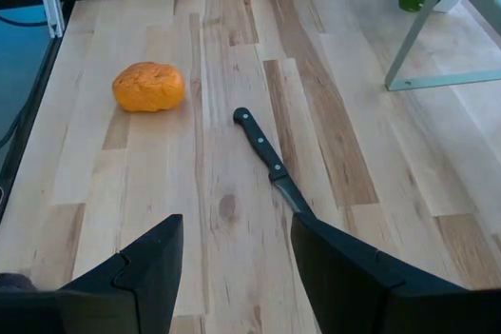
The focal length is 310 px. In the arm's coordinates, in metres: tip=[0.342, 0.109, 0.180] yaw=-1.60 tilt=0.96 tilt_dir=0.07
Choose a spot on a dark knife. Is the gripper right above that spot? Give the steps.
Dark knife: pixel (279, 177)
Spot straight below the gripper: (257, 315)
Gap right in the image: about 0.034 m
Gap up in the image: about 0.132 m
Image right, in the arm's axes = (cos(yaw), sin(yaw)) = (cos(-1.60), sin(-1.60)) = (-0.029, -1.000)
Image up, in the arm's axes = (-sin(yaw), cos(yaw)) = (1.000, -0.029)
Move = gap right * image right + gap up * image up = 0.034 * (-0.029, -1.000) + 0.132 * (1.000, -0.029) = (0.131, -0.038) m
Goal = tip + move = (0.342, 0.109) + (0.131, -0.038) = (0.473, 0.071) m
Distance to move = sqrt(0.131^2 + (-0.038)^2) = 0.136 m
Lined up (within 0.02 m)? 0.136 >= 0.02, so no
